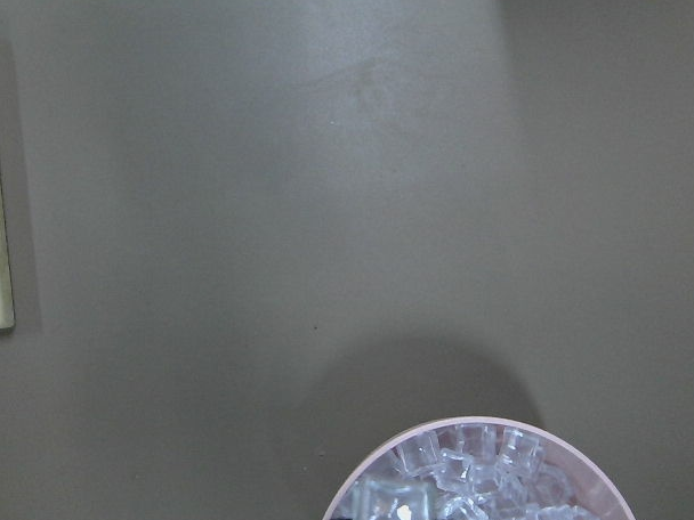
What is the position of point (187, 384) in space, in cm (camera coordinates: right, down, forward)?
(-12.1, 9.5, 40.2)

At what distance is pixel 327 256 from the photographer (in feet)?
1.352

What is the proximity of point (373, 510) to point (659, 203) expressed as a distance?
0.375 metres

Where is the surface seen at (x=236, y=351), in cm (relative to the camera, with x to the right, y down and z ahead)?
(-8.4, 7.0, 40.4)

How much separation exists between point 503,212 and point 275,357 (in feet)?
0.693

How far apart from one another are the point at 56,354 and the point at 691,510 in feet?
1.630

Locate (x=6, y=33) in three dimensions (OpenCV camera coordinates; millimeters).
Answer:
(-276, -184, 426)

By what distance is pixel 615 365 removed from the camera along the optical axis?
1.334ft

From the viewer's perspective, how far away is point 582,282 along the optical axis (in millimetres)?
412

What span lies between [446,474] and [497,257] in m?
0.171

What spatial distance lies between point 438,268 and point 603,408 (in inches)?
6.49

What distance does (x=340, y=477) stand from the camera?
1.300 feet

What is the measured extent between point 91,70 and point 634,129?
0.438 m

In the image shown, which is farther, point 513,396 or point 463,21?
point 463,21

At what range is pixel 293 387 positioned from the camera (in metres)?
0.402

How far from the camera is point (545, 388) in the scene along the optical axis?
404 millimetres

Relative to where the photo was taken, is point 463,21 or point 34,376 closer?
point 34,376

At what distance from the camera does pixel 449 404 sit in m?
0.402

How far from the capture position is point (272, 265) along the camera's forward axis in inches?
16.18

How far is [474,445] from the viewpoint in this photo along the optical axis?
0.336 m
